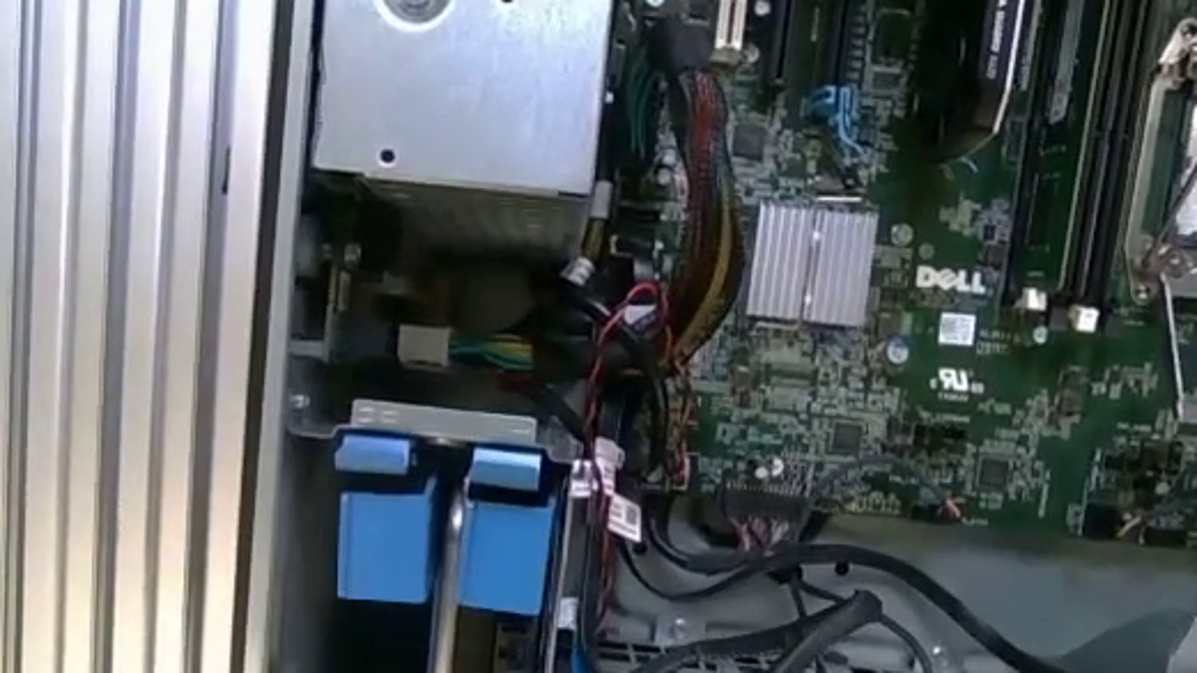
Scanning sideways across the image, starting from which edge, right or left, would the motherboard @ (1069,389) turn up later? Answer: left
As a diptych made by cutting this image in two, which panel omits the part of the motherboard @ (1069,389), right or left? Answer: left
